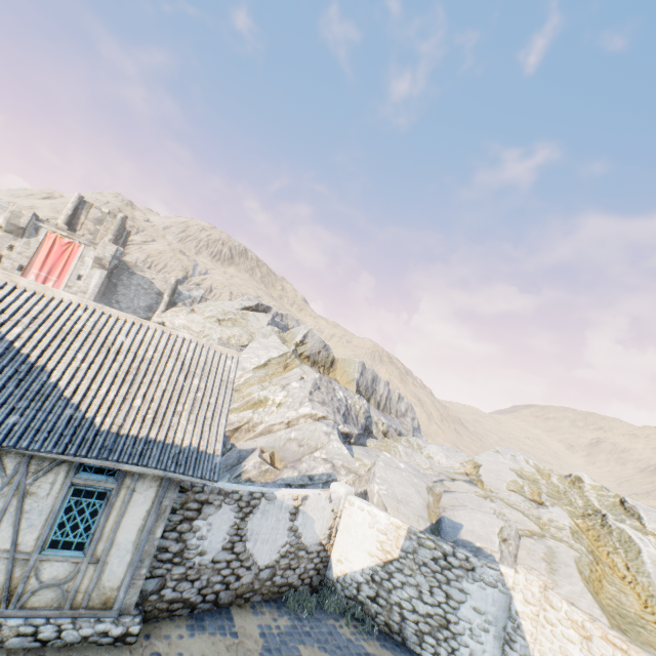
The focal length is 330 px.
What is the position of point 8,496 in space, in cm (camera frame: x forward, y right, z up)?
(616, -599, -316)

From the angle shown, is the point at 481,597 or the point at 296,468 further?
the point at 296,468

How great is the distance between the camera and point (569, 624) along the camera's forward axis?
7770 millimetres

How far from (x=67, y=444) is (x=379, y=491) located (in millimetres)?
10708

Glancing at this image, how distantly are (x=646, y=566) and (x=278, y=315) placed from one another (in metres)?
43.6

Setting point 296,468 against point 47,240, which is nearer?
point 296,468

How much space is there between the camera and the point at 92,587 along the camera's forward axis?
6641mm

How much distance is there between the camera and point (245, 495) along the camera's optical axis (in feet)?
29.3

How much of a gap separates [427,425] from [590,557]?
55.8 meters

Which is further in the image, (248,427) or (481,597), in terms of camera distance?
(248,427)

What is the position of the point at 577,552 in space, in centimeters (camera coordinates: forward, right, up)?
(1145, 872, -786)

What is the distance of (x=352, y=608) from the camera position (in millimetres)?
10172

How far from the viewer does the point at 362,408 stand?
27.2 metres

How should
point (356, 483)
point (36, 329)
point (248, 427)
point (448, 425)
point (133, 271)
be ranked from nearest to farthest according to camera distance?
1. point (36, 329)
2. point (356, 483)
3. point (248, 427)
4. point (133, 271)
5. point (448, 425)

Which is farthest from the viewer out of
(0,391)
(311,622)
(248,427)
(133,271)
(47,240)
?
(133,271)

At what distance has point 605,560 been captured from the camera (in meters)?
11.7

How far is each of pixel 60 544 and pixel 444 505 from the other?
486 inches

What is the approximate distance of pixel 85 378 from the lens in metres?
7.41

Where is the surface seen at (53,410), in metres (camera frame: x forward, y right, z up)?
(6.67, -5.58, -1.68)

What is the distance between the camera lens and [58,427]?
649 centimetres

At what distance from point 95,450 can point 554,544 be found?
14.9 metres

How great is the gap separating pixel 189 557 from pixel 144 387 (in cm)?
426

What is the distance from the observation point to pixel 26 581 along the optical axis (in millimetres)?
6195
